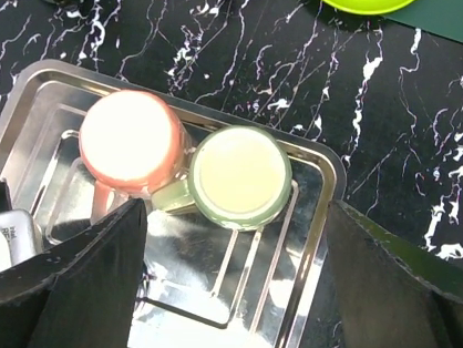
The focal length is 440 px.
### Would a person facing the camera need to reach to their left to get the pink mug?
no

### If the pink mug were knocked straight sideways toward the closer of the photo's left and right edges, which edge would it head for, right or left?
left

